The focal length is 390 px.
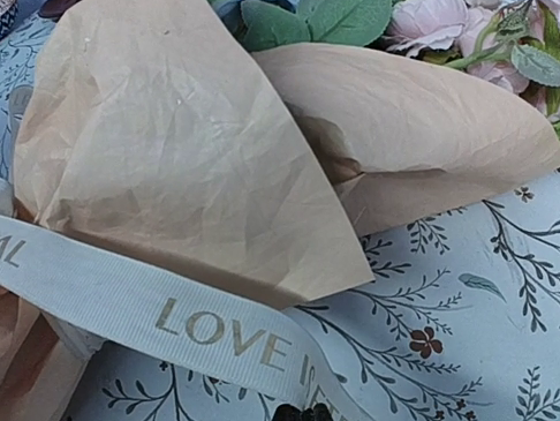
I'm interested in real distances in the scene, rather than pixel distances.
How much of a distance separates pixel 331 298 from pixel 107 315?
0.106 metres

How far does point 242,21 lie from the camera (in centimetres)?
17.3

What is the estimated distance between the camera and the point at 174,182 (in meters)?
0.100

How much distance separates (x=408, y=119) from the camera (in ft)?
0.398

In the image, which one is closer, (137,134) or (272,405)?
(137,134)

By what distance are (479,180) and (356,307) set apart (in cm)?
7.6

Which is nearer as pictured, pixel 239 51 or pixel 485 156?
pixel 239 51

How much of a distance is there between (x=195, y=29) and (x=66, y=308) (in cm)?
8.0

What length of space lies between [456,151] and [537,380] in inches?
4.18

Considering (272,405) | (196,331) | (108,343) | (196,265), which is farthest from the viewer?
(108,343)

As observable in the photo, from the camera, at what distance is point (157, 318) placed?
8.9cm

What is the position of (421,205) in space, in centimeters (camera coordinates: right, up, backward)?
(6.4, 0.2, -16.9)

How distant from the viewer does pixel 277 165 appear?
102 mm

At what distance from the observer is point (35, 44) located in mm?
401

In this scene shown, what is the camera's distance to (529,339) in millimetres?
142

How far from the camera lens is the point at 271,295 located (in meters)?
0.127

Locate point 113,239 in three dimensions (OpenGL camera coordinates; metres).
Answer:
(-0.053, -0.009, -0.116)

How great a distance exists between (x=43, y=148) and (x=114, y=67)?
2.18 inches

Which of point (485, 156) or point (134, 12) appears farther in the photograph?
point (485, 156)

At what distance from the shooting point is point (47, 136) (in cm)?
12.5

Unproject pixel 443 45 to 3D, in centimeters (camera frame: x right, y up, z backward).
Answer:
(7.1, 7.3, -15.2)

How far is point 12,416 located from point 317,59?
0.172 metres

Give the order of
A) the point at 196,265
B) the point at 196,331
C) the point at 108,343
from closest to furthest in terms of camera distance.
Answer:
the point at 196,331
the point at 196,265
the point at 108,343
